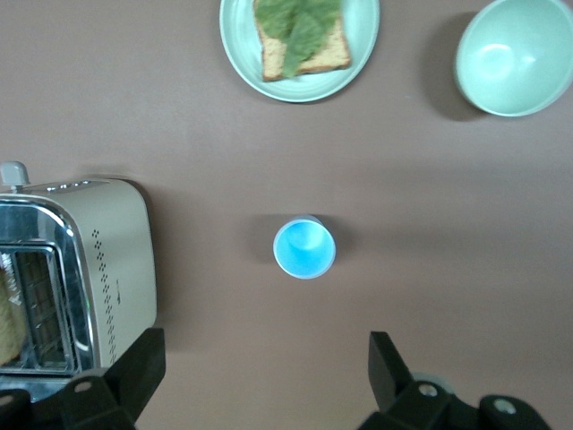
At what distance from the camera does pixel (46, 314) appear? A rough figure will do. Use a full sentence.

From the lens, pixel (46, 314) is about 40 cm away.

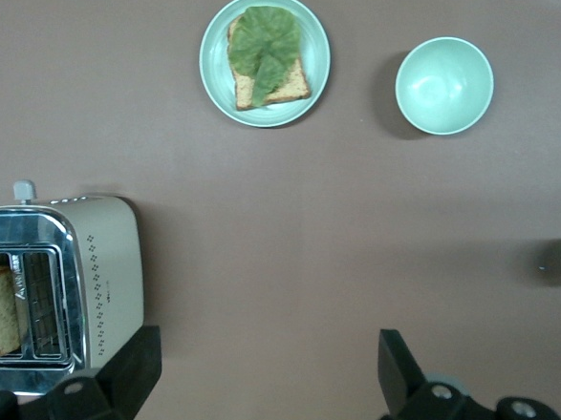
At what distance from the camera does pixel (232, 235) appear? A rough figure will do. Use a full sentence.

From the lens, pixel (232, 235) is about 62 cm away.

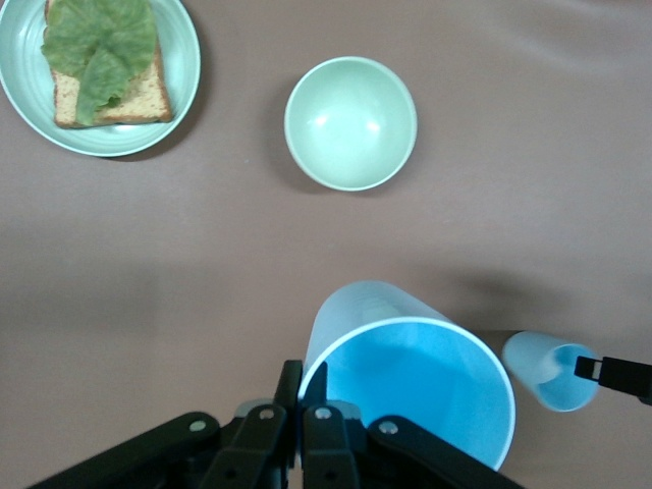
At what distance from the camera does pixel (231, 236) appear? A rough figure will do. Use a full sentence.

From the lens, pixel (231, 236) is about 45 cm away.

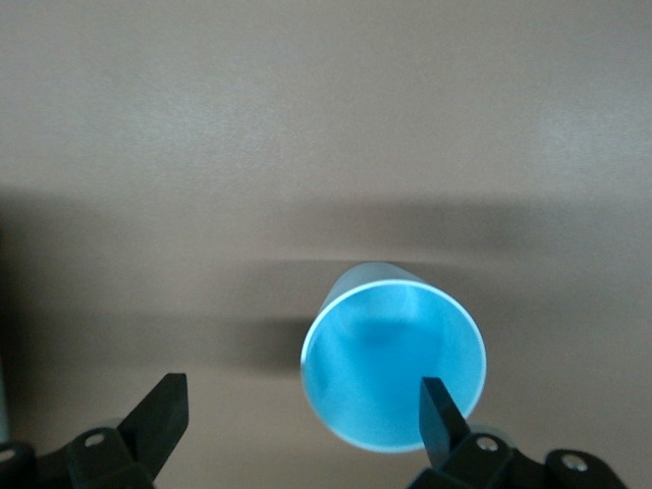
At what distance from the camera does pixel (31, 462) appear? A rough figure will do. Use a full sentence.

From the lens, pixel (31, 462) is about 10 cm away.

